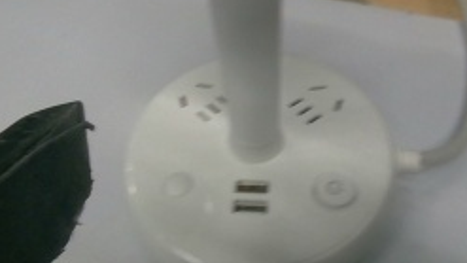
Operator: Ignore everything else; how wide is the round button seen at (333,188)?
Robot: 1.6 cm
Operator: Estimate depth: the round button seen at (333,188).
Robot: 16.1 cm
